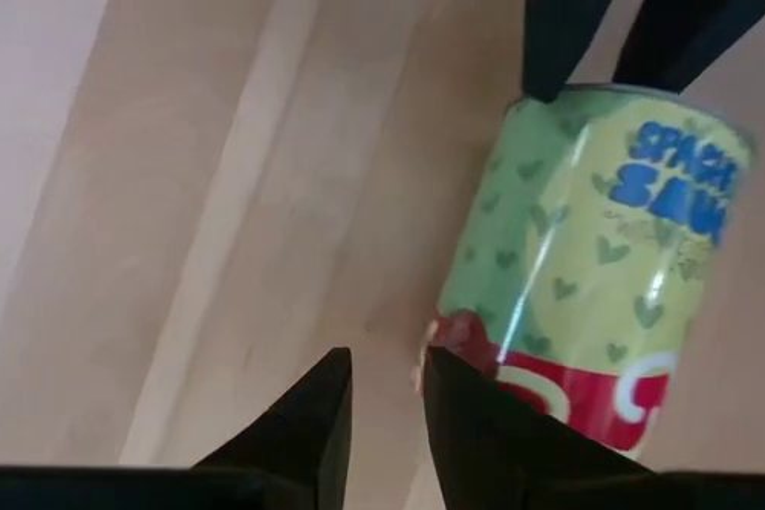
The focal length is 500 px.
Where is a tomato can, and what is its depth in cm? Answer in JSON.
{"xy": [591, 238], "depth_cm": 11.2}
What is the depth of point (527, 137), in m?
0.121
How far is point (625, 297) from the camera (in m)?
0.111
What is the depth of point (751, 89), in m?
0.186
